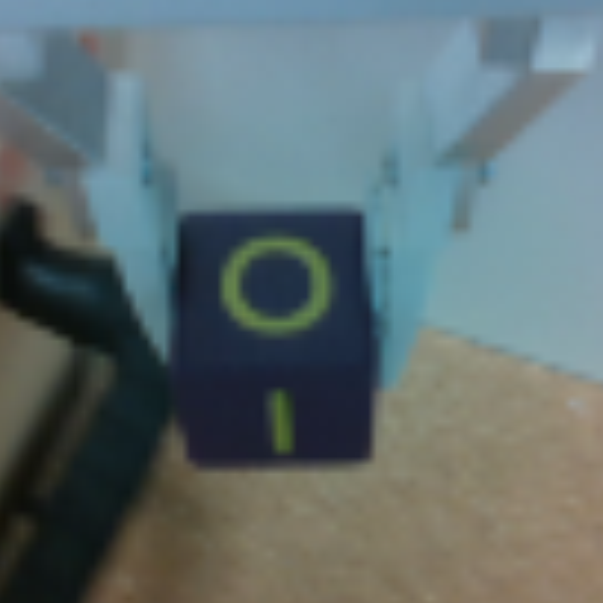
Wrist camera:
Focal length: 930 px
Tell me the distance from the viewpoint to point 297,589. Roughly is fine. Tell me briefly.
I'd say 449 millimeters.

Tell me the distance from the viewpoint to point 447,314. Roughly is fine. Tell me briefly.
I'd say 558 millimeters.

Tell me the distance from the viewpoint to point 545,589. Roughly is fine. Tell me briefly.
I'd say 472 millimeters.

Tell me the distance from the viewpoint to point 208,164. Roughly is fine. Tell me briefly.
I'd say 542 millimeters.

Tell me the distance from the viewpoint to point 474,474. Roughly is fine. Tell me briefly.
I'd say 506 millimeters.

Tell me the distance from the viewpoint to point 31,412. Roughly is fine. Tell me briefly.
I'd say 405 millimeters.

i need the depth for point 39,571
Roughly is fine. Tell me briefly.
That's 271 millimeters.

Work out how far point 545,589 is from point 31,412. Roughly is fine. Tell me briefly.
Looks like 269 millimeters.

